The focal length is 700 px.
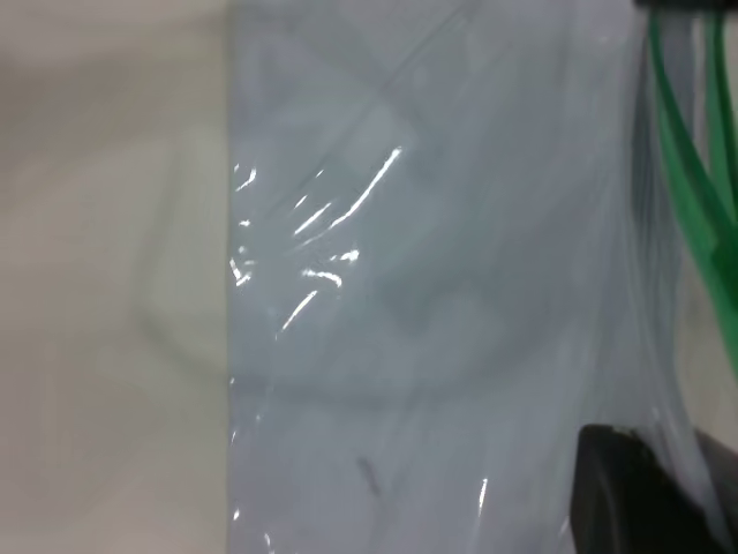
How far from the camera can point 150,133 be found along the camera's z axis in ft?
1.094

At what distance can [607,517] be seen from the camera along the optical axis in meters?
0.096

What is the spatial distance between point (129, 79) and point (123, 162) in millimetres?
48

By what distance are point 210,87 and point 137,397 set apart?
0.492ft

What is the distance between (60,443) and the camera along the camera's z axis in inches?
11.16

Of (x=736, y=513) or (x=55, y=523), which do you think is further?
(x=55, y=523)

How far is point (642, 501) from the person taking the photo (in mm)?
99

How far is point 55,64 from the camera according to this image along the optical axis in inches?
14.29

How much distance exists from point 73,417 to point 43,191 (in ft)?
0.370

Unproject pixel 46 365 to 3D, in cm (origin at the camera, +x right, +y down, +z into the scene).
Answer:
(-13.3, 3.5, 29.8)

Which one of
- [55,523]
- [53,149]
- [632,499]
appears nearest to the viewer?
[632,499]

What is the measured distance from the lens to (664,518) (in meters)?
0.102

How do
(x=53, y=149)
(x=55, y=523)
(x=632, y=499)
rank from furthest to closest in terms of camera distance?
(x=53, y=149)
(x=55, y=523)
(x=632, y=499)

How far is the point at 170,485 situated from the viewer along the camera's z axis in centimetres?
26.7

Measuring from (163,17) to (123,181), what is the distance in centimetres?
9.4

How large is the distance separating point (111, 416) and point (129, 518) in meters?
0.042

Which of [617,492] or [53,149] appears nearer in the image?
[617,492]

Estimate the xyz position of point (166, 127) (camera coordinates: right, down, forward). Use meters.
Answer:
(-0.092, -0.073, 0.333)

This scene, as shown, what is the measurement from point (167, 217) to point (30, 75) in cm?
12.6

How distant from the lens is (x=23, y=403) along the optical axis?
293 mm

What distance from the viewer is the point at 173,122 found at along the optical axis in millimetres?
333

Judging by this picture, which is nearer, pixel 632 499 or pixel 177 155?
pixel 632 499

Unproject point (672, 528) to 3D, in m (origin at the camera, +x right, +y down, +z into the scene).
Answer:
(0.046, 0.036, 0.104)
